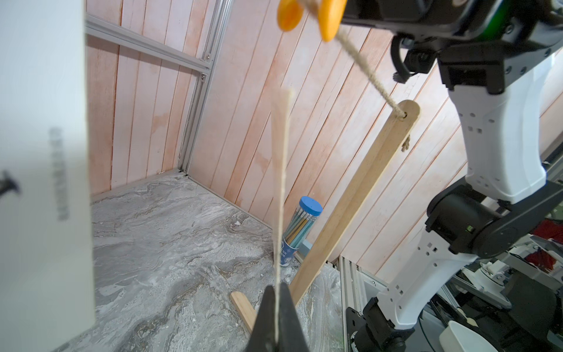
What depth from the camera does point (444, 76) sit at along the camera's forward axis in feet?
0.754

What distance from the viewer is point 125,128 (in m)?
0.530

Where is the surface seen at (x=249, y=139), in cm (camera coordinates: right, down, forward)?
(-9.9, -13.9, 72.9)

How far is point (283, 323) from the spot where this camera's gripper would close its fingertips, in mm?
27

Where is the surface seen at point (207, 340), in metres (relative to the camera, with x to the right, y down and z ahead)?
(-0.127, 0.277, 0.364)

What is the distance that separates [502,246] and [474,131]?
0.185m

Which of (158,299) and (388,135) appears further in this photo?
(158,299)

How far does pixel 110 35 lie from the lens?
0.389m

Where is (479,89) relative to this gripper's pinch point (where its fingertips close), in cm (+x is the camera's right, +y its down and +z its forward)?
(21.4, -14.0, 11.1)

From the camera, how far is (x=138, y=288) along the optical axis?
387 mm

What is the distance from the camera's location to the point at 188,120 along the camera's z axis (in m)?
0.730

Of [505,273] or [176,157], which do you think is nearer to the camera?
[176,157]

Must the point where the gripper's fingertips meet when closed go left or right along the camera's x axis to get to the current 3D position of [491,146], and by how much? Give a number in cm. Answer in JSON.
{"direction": "right", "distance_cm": 26.3}

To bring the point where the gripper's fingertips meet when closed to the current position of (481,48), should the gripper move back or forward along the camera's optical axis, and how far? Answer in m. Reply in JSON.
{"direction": "forward", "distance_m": 0.087}

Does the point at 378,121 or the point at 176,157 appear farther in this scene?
the point at 176,157

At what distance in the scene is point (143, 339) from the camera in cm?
32.7

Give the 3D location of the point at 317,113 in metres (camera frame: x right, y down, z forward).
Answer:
(0.135, -0.208, 0.656)

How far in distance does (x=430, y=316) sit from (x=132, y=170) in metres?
1.098

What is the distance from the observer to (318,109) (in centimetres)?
65.2

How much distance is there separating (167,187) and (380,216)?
2.459ft

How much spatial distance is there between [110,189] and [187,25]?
1.607 ft

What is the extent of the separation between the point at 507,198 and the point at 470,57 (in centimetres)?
20.8

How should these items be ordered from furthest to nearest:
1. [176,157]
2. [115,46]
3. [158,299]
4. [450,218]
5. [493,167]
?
[176,157] > [115,46] > [158,299] > [450,218] > [493,167]

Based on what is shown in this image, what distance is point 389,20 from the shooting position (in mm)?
110

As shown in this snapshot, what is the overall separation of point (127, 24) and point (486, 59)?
0.615 m

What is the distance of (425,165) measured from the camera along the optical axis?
620 mm

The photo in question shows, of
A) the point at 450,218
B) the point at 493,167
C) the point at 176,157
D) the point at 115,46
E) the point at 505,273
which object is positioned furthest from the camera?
the point at 505,273
